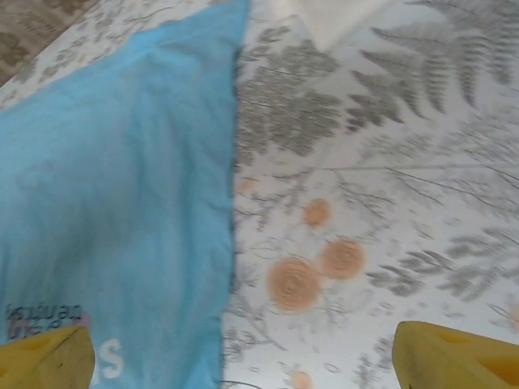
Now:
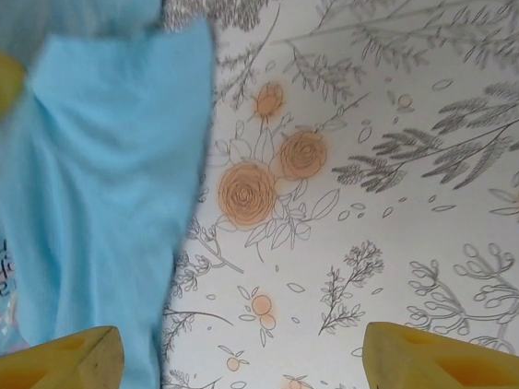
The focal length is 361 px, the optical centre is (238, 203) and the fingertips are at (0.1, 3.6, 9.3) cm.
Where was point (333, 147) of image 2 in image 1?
[367, 257]
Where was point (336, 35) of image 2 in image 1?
[373, 172]
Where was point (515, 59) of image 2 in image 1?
[505, 212]
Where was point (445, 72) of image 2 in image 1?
[455, 213]
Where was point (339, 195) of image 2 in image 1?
[371, 295]
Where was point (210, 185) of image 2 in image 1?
[261, 273]
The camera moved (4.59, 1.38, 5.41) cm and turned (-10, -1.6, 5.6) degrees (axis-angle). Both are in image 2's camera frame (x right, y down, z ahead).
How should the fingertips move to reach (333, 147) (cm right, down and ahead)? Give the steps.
Match in image 1: (367, 257)
Lens distortion: small
With the camera's turn undone = (367, 257) rotated by (10, 1.6, -5.6) degrees = (379, 181)
Shift in x = 379 - 333 = 46 px
Pixels from centre = 379 - 238 = 141 px
Depth = (focal length * move right - pixels from centre * move ahead) / shift = (361 * 4.59 - 141 * 5.41) / 46 = (1656.99 - 762.81) / 46 = 894.18 / 46 = 19.4 cm
Right of the camera = (x - centre x) * depth / focal length = (333 - 238) * 19.4 / 361 = 5.1 cm
Down from the camera = (y - centre y) * depth / focal length = (147 - 203) * 19.4 / 361 = -3.0 cm
Offset = (right, down, depth) - fingertips = (5.1, -3.0, 19.4) - (0.1, 3.6, 9.3) = (5.0, -6.6, 10.1) cm
Between the fingers? no
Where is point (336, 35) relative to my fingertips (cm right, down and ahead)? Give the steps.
Match in image 1: (373, 172)
Lens distortion: small
With the camera's turn undone = (373, 172) rotated by (10, 1.6, -5.6) degrees = (383, 92)
Shift in y = 92 - 35 = 57 px
Pixels from centre = 92 - 203 = -111 px
Depth = (focal length * move down - pixels from centre * move ahead) / shift = (361 * 1.38 - (-111) * 5.41) / 57 = (498.18 - (-600.51)) / 57 = 1098.69 / 57 = 19.3 cm
Right of the camera = (x - centre x) * depth / focal length = (336 - 238) * 19.3 / 361 = 5.2 cm
Down from the camera = (y - centre y) * depth / focal length = (35 - 203) * 19.3 / 361 = -9.0 cm
Offset = (right, down, depth) - fingertips = (5.2, -9.0, 19.3) - (0.1, 3.6, 9.3) = (5.1, -12.6, 10.0) cm
Between the fingers? no
